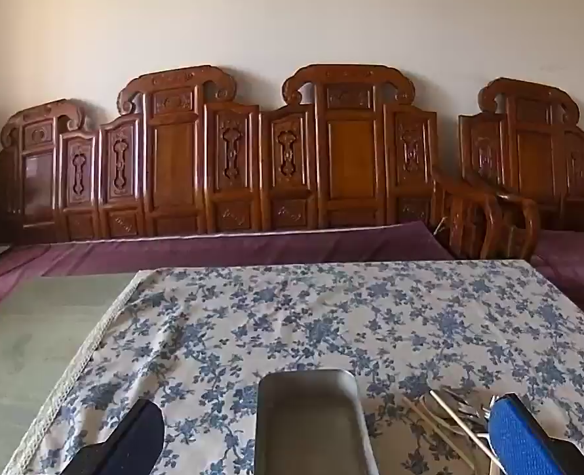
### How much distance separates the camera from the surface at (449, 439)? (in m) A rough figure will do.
0.41 m.

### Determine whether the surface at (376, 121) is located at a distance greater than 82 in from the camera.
Nope.

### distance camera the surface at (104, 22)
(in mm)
1479 mm.

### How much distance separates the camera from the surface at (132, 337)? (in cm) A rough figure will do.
68 cm.

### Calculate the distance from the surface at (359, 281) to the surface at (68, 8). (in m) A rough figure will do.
1.79 m.

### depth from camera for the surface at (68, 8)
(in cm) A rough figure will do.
145 cm.

